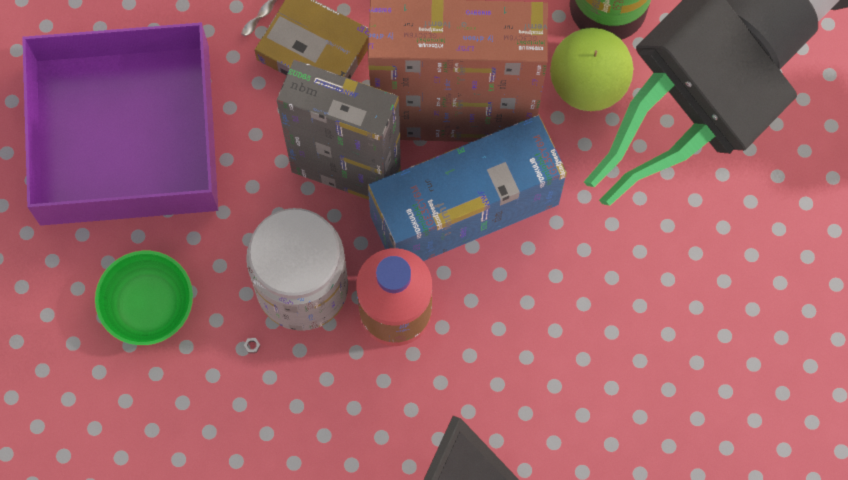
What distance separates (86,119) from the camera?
177.1cm

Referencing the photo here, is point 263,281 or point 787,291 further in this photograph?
point 787,291

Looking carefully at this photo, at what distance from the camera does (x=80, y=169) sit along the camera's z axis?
175.7 centimetres

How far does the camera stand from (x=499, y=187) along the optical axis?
5.418ft

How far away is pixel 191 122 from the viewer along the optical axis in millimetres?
1770

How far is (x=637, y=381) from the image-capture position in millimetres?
1705

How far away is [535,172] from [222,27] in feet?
1.178

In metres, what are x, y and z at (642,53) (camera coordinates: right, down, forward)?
(0.165, -0.141, 1.402)

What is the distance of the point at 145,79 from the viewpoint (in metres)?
1.782

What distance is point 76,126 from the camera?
5.802 ft

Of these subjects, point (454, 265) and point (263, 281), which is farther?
point (454, 265)

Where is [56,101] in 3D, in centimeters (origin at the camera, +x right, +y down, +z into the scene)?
(-35.1, -13.2, 177.6)

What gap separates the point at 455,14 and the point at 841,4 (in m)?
0.324

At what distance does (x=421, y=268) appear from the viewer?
1.627 meters

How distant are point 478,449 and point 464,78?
0.319m

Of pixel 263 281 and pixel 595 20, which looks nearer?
pixel 263 281

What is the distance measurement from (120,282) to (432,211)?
0.304 metres

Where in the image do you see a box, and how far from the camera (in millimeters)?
(338, 129), 1584 millimeters
